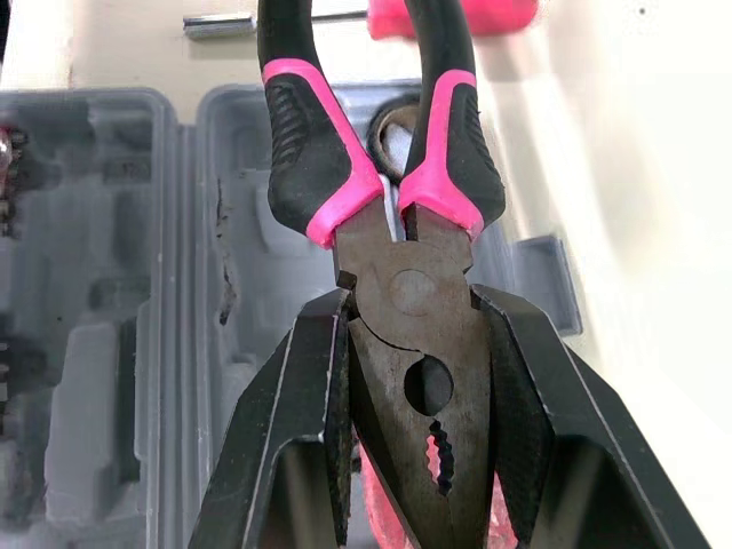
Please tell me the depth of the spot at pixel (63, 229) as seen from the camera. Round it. 18 cm
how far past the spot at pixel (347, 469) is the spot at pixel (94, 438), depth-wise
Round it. 8 cm
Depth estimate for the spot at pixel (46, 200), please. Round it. 18 cm
